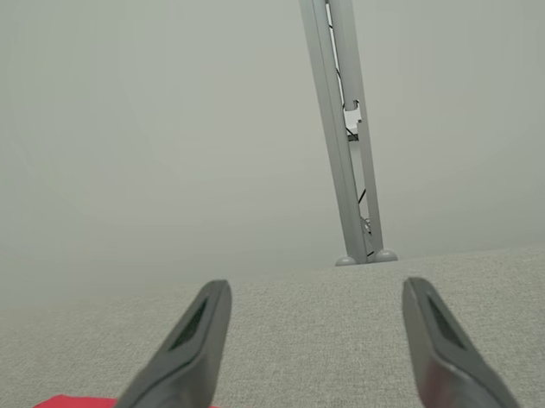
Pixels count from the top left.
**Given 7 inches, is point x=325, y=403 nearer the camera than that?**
no

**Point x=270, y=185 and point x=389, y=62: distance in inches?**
Around 10.6 inches.

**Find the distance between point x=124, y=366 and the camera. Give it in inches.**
Approximately 14.9 inches.

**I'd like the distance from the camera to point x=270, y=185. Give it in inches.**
Point x=270, y=185 sits about 28.4 inches away.

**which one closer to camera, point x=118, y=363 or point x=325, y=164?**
I'd say point x=118, y=363.

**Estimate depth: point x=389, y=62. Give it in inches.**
Looks like 24.3 inches.

